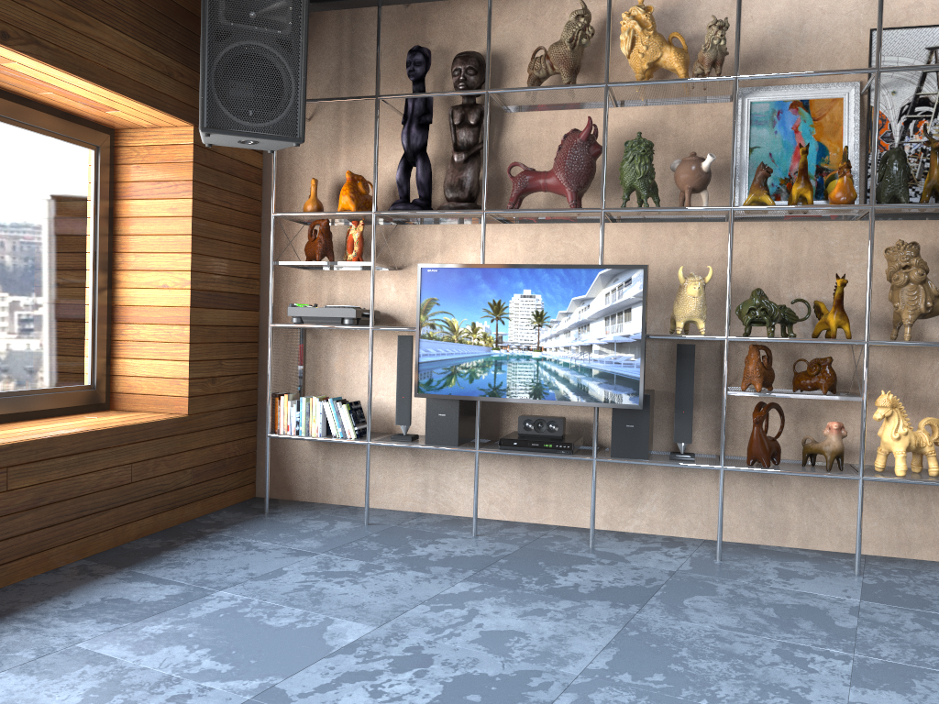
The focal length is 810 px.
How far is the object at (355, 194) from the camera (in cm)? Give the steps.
Endpoints: (350, 171), (350, 211)
Physical span ≈ 21.1 cm
Apparent span = 211 − 171 = 40 px
Distance = focal length × physical span ÷ apparent span = 810 × 21.1 ÷ 40 = 427.3 cm
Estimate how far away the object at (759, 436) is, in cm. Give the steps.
Endpoints: (772, 402), (765, 467)
Physical span ≈ 29.8 cm
Apparent span = √((772 − 765)² + (467 − 402)²) = 65 px
Distance = focal length × physical span ÷ apparent span = 810 × 29.8 ÷ 65 = 371.4 cm
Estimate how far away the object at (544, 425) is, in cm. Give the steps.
Endpoints: (517, 425), (565, 428)
Physical span ≈ 23.2 cm
Apparent span = √((565 − 517)² + (428 − 425)²) = 48 px
Distance = focal length × physical span ÷ apparent span = 810 × 23.2 ÷ 48 = 391.5 cm
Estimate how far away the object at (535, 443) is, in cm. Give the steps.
Endpoints: (499, 440), (581, 445)
Physical span ≈ 40.4 cm
Apparent span = √((581 − 499)² + (445 − 440)²) = 82 px
Distance = focal length × physical span ÷ apparent span = 810 × 40.4 ÷ 82 = 399.1 cm
